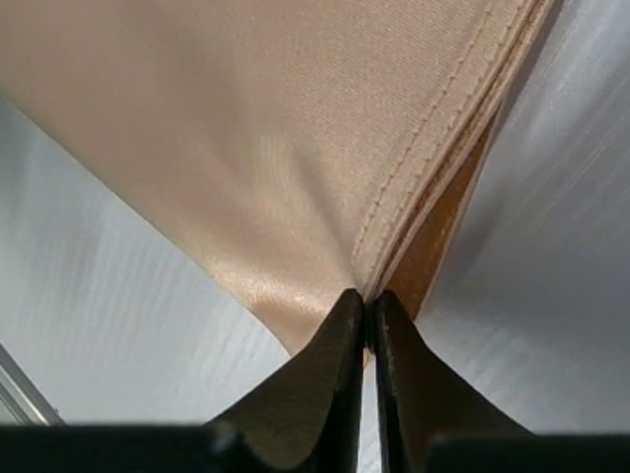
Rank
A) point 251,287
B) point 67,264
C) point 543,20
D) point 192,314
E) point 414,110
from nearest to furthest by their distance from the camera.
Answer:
point 543,20, point 414,110, point 251,287, point 192,314, point 67,264

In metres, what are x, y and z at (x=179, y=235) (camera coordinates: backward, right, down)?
(-0.195, -0.036, 0.000)

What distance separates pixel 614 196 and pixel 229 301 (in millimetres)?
109

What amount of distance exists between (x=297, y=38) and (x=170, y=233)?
2.88 inches

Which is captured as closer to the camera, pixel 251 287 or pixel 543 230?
pixel 543 230

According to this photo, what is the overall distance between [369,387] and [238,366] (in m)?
0.11

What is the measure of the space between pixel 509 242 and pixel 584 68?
0.04m

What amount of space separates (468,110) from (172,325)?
0.12 meters

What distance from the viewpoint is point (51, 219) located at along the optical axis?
0.24m

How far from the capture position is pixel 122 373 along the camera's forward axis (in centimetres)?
24.0

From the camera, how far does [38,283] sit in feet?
0.84

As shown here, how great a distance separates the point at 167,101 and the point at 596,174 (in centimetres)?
11.0

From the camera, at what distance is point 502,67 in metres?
0.12

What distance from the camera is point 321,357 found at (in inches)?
4.06

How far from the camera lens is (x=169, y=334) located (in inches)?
8.51

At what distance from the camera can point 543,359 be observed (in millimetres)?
137

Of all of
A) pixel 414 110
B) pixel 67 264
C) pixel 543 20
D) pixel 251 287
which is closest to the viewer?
pixel 543 20

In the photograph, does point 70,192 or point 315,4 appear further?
point 70,192

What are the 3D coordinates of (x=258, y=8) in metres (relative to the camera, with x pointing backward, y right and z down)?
(-0.153, -0.012, -0.050)

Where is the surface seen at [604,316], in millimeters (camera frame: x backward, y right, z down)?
(-126, 53, 15)

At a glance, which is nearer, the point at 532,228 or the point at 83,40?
the point at 532,228

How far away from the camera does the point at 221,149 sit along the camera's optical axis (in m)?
0.17

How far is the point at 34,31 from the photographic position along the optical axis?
21.0 centimetres
